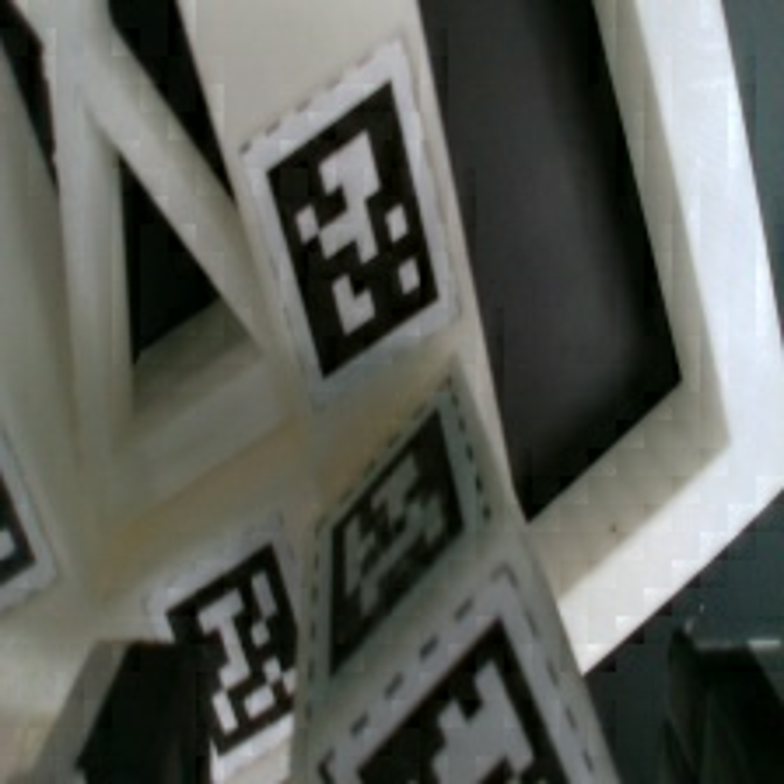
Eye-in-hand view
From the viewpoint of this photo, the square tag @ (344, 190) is 7.8 cm away.
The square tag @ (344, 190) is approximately 2.4 cm in width.
